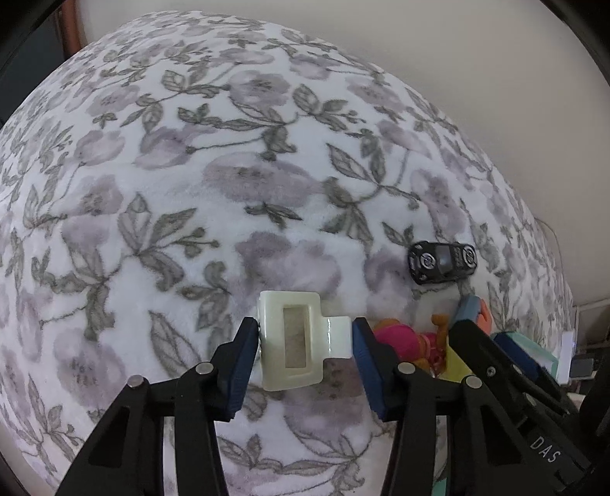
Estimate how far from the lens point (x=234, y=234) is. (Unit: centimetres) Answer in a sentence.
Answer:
The estimated depth of point (x=234, y=234) from the camera is 15 centimetres.
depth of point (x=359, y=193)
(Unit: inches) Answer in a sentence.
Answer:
The distance between the lens and point (x=359, y=193) is 7 inches.
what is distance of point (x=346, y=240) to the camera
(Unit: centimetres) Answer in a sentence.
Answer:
The depth of point (x=346, y=240) is 16 centimetres.
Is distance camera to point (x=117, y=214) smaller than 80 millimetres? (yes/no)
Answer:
No.
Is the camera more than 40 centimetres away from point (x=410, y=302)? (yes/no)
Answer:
No.
